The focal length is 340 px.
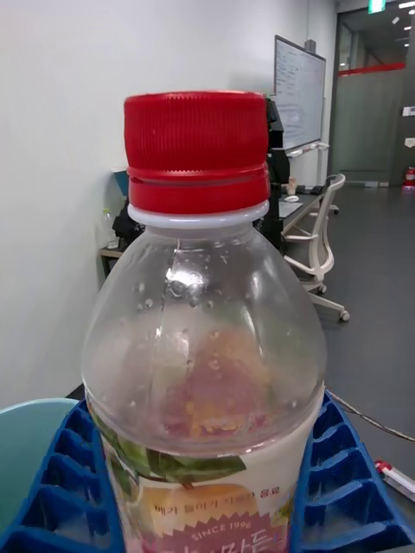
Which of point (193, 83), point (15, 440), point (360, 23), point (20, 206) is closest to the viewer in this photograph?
point (15, 440)

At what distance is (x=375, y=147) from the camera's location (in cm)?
555.9

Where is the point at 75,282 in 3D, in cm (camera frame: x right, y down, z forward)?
(-62.8, 1.9, 165.8)

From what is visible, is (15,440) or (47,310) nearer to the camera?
(15,440)

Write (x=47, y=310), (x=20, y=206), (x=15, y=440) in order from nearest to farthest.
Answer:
(x=15, y=440) → (x=20, y=206) → (x=47, y=310)

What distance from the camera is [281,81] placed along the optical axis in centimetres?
283.8

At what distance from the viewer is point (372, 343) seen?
200.4 centimetres

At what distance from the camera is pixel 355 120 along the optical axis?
218.55 inches

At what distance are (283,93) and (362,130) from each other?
11.171 ft

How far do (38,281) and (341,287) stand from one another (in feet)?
7.081

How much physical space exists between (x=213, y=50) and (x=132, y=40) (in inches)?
34.17

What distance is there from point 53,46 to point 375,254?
2982 mm

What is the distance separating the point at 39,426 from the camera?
1.064 feet

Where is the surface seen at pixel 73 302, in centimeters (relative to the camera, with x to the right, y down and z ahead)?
(-64.4, 11.7, 166.5)

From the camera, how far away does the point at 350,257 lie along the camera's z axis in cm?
318.4

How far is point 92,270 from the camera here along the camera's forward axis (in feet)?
5.683

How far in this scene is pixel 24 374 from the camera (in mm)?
1499

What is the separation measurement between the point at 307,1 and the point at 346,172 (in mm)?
2792

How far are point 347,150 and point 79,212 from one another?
5.539 m

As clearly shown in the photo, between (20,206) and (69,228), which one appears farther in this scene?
(69,228)

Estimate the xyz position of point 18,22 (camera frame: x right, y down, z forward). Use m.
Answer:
(-0.683, -0.948, 1.236)

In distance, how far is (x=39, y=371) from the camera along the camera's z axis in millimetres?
1566

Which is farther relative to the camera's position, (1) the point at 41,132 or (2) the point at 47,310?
(2) the point at 47,310
